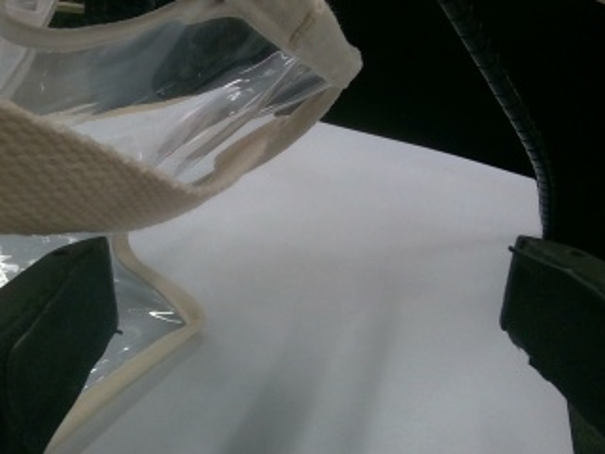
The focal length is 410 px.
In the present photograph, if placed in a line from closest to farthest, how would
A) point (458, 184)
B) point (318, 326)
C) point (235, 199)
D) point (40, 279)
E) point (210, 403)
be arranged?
point (40, 279)
point (210, 403)
point (318, 326)
point (235, 199)
point (458, 184)

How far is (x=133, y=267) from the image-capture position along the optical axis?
0.778ft

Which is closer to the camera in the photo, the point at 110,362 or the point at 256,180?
the point at 110,362

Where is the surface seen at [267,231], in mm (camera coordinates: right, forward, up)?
(-27, 307, -4)

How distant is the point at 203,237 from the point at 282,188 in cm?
12.4

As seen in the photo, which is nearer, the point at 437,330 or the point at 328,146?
the point at 437,330

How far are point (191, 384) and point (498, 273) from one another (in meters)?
0.250

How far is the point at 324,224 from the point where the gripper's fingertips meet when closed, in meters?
0.227

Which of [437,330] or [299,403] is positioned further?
[437,330]

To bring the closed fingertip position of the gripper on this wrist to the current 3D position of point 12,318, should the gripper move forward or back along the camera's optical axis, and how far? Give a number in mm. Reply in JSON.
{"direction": "back", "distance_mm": 59}

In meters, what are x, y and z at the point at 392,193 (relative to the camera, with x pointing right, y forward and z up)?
(0.091, 0.433, 0.034)

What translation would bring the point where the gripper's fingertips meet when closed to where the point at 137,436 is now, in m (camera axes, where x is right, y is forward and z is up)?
(-0.061, 0.035, -0.071)

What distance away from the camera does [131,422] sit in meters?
0.153

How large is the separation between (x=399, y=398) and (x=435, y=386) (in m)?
0.023

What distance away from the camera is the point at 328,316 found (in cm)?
23.7

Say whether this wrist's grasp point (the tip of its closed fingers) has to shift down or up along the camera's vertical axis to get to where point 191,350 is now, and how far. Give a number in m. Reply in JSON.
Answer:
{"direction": "down", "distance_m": 0.052}

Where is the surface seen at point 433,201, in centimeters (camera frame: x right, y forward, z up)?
(13.4, 43.7, 2.6)

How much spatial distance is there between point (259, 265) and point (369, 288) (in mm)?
73

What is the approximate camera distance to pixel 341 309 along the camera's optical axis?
9.67 inches

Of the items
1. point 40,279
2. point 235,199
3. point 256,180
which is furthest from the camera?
point 256,180

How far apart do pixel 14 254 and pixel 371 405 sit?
210 mm

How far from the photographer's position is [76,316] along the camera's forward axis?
0.230 ft

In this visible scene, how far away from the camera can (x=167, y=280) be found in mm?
233

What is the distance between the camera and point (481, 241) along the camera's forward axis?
377mm

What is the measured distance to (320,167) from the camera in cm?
46.0

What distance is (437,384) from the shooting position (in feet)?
0.683

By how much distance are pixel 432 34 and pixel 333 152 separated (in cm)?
25.5
